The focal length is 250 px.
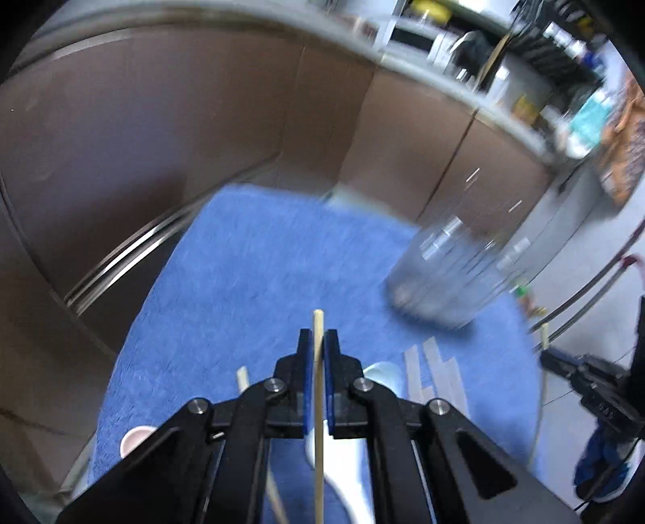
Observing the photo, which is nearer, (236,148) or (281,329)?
(281,329)

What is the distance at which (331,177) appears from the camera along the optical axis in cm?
109.2

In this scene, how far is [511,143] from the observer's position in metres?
0.681

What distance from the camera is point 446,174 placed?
931mm

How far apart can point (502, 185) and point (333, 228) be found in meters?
0.944

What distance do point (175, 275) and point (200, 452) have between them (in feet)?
0.816

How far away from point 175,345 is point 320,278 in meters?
0.186

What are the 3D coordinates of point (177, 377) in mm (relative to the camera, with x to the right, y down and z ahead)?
(-131, 99, 186)

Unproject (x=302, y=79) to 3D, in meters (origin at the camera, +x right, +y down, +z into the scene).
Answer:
(-0.040, -0.439, 0.440)

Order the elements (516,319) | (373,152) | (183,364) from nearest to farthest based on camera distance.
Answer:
(183,364), (516,319), (373,152)

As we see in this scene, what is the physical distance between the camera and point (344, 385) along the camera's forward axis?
8.2 cm

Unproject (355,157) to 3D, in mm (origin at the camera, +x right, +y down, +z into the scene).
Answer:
(173, -547, 1092)

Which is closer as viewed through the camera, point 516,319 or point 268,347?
point 268,347

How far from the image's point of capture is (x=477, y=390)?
0.250 meters

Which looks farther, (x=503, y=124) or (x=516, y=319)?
(x=503, y=124)

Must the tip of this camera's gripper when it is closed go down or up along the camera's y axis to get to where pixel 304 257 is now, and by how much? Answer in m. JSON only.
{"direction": "up", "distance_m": 0.053}

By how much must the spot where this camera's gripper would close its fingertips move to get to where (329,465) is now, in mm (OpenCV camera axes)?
(9, 132, 33)

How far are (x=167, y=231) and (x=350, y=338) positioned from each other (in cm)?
33.7

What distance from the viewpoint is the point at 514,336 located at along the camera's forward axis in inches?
13.02

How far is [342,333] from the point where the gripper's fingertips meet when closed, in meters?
0.141

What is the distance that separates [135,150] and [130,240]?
0.456 ft

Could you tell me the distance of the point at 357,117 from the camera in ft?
3.039

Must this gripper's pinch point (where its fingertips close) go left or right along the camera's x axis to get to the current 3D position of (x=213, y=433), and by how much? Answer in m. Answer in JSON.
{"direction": "left", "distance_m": 0.033}

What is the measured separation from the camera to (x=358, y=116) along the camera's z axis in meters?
0.934

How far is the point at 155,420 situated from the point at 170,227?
31.1 centimetres

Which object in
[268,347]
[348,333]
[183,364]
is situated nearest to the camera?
[183,364]

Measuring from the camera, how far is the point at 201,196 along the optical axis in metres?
0.402
